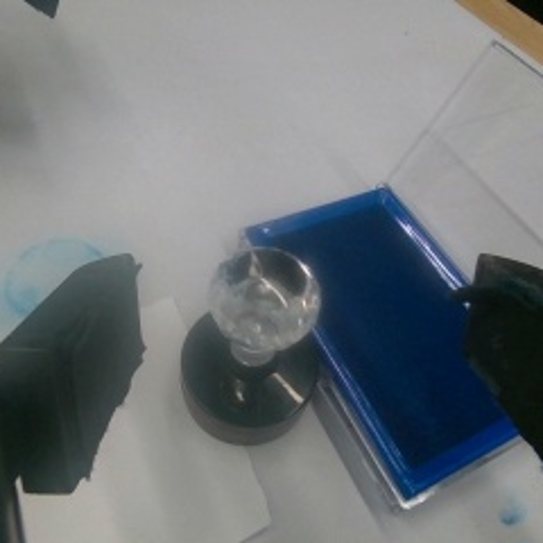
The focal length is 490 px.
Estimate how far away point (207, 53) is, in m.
0.347
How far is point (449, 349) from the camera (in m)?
0.208
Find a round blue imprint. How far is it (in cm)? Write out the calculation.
Position in the image: (55, 256)
Edges: (6, 297), (82, 240)
Size in the image = √((82 − 6)² + (297 − 240)²) = 95 px
Actual size ≈ 4.3 cm
Depth = focal length × actual size ÷ size in the image = 490 × 4.3 ÷ 95 = 22.2 cm
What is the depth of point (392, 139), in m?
0.313
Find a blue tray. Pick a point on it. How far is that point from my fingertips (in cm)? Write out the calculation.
Where the fingertips would meet: pixel (302, 299), depth ≈ 11.2 cm
Blue tray: pixel (390, 331), depth ≈ 21.1 cm
Forward = object depth − fingertip depth = 21.1 − 11.2 = 9.9 cm
Right of the fingertips ≈ 4.5 cm
Down from the fingertips ≈ 1.9 cm
Straight-line distance = √(forward² + right² + down²) = √(9.9² + 4.5² + 1.9²) = 11.0 cm
